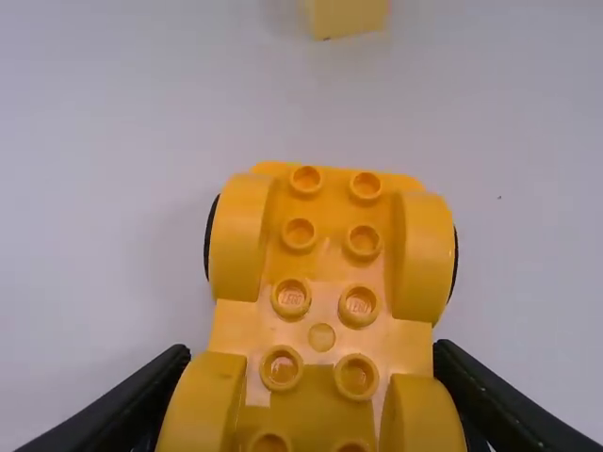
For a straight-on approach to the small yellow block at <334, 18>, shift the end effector 0.4 inches right and 3.3 inches up.
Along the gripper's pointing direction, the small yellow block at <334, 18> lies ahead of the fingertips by 4.2 inches.
